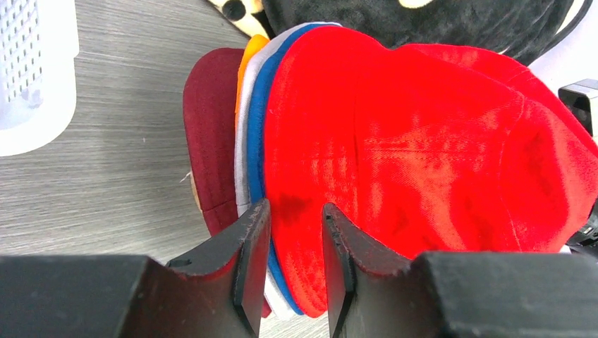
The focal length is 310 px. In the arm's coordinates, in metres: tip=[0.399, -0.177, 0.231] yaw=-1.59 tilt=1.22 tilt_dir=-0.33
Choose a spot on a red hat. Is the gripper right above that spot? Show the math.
Red hat: at (422, 135)
Going straight down, the gripper lands at: (282, 208)
Error right in the image ≈ 0.055 m
Error up in the image ≈ 0.039 m
Image right, in the arm's axes = (cos(yaw), sin(yaw)) = (cos(-1.59), sin(-1.59)) = (-0.019, -1.000)
Image up, in the arm's axes = (-sin(yaw), cos(yaw)) = (1.000, -0.019)
Move = error right × image right + error up × image up = 0.055 × (-0.019, -1.000) + 0.039 × (1.000, -0.019) = (0.038, -0.056) m
New position = tip + move = (0.399, -0.177) + (0.038, -0.056) = (0.437, -0.233) m
Distance to move = √(0.038² + (-0.056)²) = 0.068 m
Lined up (within 0.02 m)? 0.068 ≥ 0.02, so no
